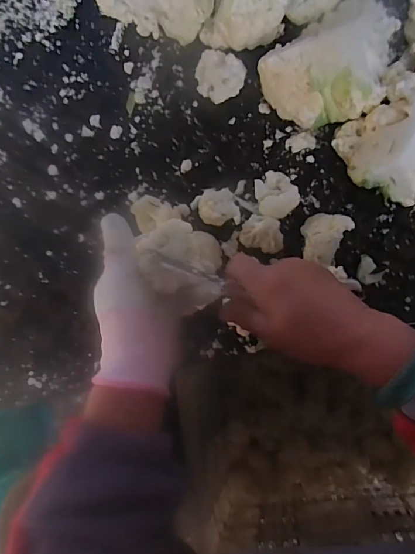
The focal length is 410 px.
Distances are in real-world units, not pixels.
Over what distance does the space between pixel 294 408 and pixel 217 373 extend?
15.8cm

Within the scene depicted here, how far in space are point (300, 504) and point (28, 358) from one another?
0.48 metres

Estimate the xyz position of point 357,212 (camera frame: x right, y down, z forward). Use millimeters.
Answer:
(156, -67, 424)

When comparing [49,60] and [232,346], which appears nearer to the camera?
[232,346]

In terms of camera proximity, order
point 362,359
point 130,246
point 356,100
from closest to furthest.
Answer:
point 362,359, point 130,246, point 356,100

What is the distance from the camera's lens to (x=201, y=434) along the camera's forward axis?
1.773 feet

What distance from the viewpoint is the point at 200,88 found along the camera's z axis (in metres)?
0.45

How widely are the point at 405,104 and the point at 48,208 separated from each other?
1.243 feet

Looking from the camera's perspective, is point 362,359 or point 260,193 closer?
point 362,359

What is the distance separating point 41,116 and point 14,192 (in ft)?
0.31

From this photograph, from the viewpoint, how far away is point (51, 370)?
0.45 meters

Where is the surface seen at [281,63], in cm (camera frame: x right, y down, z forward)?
(6.8, -19.6, 38.5)

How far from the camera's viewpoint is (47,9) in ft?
1.69

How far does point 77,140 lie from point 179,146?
0.12 meters

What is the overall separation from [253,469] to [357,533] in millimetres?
196

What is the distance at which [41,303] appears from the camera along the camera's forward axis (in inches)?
18.18

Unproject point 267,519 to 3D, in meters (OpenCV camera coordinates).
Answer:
(0.091, 0.366, 0.600)

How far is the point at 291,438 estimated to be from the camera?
673mm

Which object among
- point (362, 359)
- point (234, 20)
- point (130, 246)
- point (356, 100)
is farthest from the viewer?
point (234, 20)

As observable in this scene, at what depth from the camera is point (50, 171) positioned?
478mm

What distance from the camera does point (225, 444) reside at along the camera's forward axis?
0.66 m

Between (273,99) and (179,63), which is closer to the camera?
(273,99)

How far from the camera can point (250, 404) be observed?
69.8 centimetres
